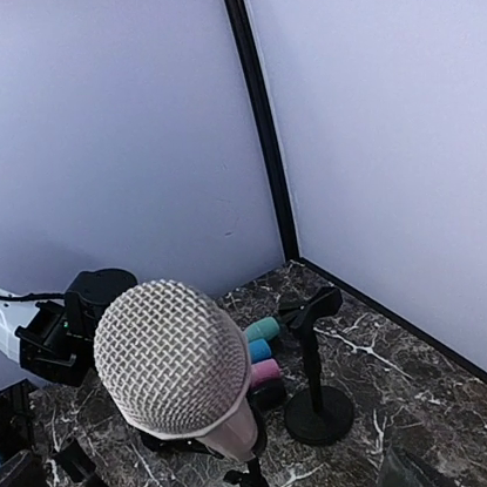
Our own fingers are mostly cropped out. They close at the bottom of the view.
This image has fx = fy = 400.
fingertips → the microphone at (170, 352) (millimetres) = 37
